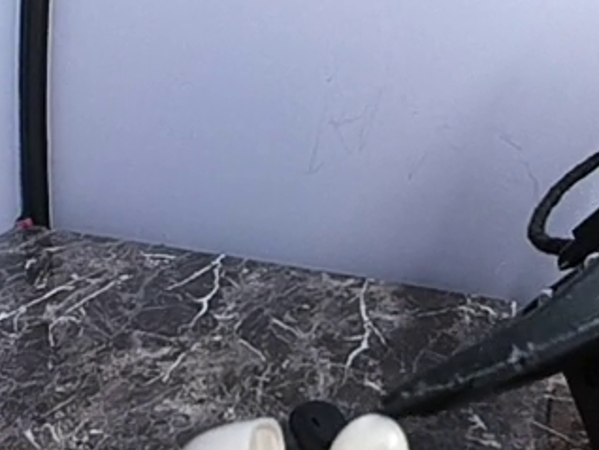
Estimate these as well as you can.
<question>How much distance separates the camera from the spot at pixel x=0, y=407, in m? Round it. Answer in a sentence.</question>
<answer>The camera sees the spot at pixel x=0, y=407 at a depth of 0.44 m.</answer>
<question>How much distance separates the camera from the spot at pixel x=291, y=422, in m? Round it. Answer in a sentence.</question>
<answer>The camera sees the spot at pixel x=291, y=422 at a depth of 0.44 m.</answer>
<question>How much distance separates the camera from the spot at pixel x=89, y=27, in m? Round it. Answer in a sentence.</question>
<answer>The camera sees the spot at pixel x=89, y=27 at a depth of 0.81 m.</answer>
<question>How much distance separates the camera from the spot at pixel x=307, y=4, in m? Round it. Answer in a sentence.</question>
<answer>The camera sees the spot at pixel x=307, y=4 at a depth of 0.73 m.</answer>
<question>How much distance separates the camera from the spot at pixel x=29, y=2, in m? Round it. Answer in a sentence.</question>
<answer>The camera sees the spot at pixel x=29, y=2 at a depth of 0.80 m.</answer>
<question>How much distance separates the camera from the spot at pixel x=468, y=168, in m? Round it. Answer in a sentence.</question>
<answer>The camera sees the spot at pixel x=468, y=168 at a depth of 0.74 m.</answer>
